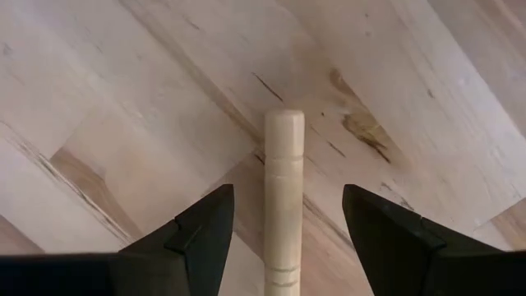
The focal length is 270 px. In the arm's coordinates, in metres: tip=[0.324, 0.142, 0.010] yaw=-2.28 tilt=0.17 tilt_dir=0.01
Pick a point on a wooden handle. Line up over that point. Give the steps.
Wooden handle: pixel (283, 120)
Going straight down, the gripper lands at: (293, 191)
Error right in the image ≈ -0.005 m
Error up in the image ≈ 0.029 m
Image right, in the arm's axes = (cos(yaw), sin(yaw)) = (cos(-2.28), sin(-2.28)) = (-0.651, -0.759)
Image up, in the arm's axes = (-sin(yaw), cos(yaw)) = (0.759, -0.651)
Move = error right × image right + error up × image up = -0.005 × (-0.651, -0.759) + 0.029 × (0.759, -0.651) = (0.025, -0.015) m
New position = tip + move = (0.324, 0.142) + (0.025, -0.015) = (0.349, 0.127) m
Distance to move = √(0.025² + (-0.015)²) = 0.029 m
Lined up before the move (within 0.02 m)? 0.029 ≥ 0.02, so no
